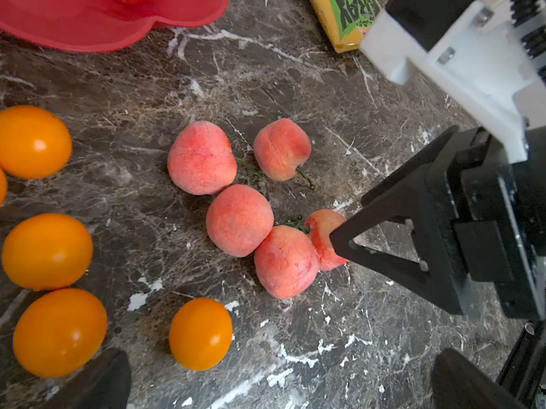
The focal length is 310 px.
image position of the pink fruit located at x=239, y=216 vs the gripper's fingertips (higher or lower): higher
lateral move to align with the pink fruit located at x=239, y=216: left 23 millimetres
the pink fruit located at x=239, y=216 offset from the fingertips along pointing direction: 92 millimetres
